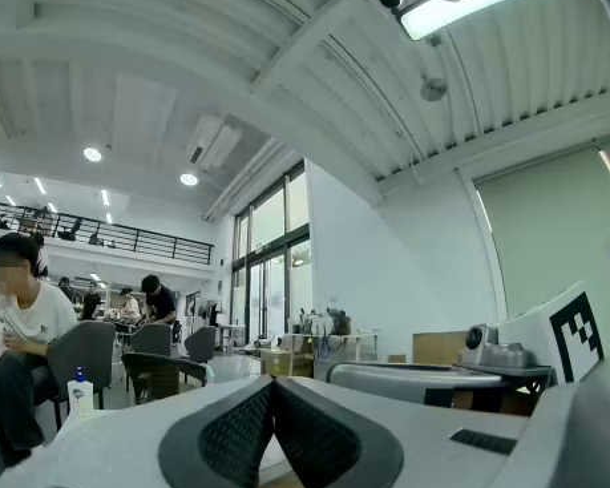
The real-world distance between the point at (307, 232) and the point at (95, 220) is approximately 595 cm.
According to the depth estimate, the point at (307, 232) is 374 cm from the camera.
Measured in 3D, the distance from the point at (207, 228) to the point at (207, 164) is 240 cm.
